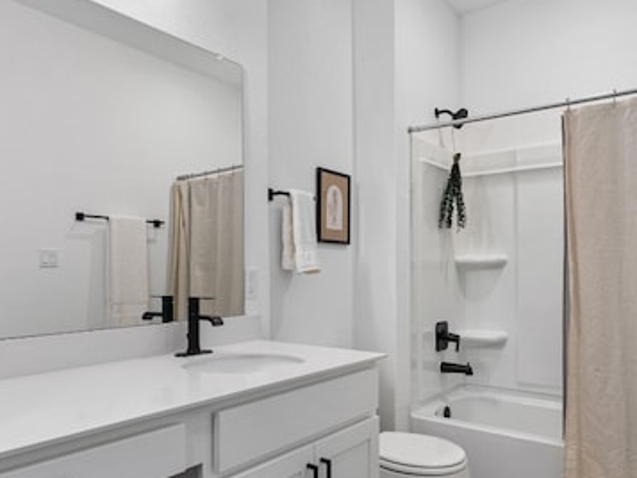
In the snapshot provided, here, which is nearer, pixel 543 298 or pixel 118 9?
pixel 118 9

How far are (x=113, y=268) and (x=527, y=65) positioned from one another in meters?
2.70

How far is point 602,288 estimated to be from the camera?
232 centimetres

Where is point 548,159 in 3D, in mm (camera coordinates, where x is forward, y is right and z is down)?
(3085, 1242, -424)

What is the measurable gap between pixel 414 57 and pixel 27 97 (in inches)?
81.2

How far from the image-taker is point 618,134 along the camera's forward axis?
91.6 inches

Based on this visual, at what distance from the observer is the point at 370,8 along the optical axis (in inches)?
109

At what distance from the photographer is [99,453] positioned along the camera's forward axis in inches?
35.8

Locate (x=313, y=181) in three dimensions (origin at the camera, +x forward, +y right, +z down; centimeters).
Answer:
(244, -3, -26)

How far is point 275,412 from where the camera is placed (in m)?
1.30

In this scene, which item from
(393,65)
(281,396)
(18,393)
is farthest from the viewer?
(393,65)

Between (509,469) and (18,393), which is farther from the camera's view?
(509,469)

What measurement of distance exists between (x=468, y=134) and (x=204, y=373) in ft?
7.83

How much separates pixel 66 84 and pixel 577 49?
2725 millimetres

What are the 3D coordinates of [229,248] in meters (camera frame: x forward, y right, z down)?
(1.89, -0.33, 0.04)

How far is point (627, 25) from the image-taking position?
2971 mm

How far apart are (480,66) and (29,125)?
2.78 meters

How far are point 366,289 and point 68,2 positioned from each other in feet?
6.05

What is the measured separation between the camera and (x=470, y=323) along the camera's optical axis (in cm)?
331

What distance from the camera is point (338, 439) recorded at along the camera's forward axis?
5.01ft

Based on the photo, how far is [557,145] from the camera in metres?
3.06

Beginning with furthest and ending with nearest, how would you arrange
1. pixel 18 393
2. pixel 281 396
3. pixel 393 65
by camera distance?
pixel 393 65 → pixel 281 396 → pixel 18 393

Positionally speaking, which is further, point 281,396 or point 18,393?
point 281,396
